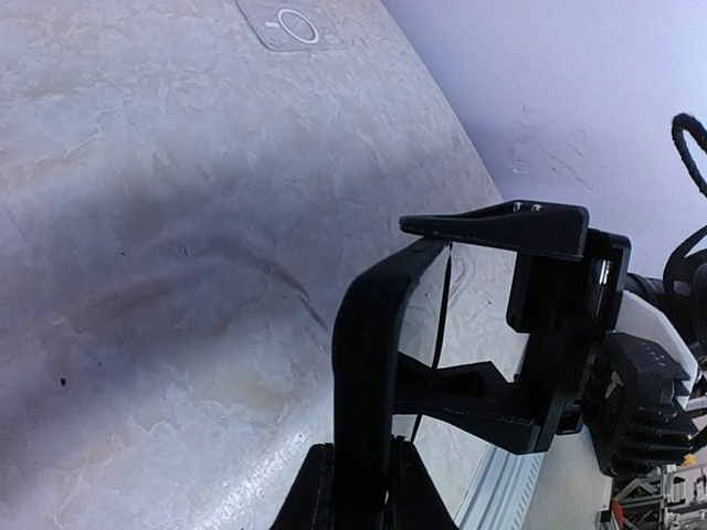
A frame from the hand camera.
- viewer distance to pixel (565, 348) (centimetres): 16
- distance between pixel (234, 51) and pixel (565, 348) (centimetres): 32
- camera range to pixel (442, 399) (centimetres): 17
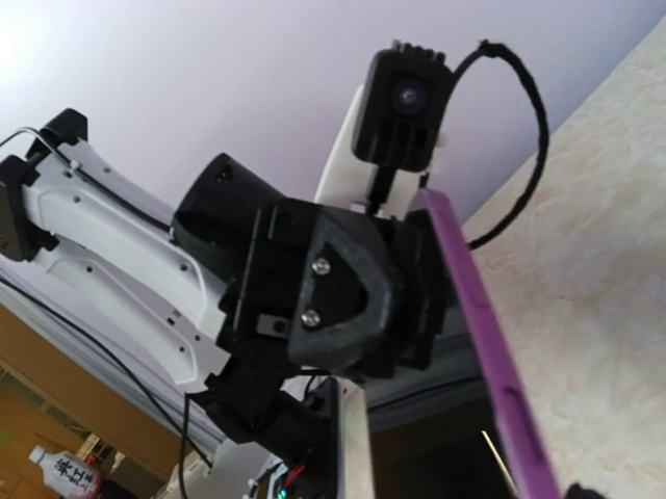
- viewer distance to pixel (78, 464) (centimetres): 87
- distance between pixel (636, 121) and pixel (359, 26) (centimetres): 33
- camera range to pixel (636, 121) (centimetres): 46
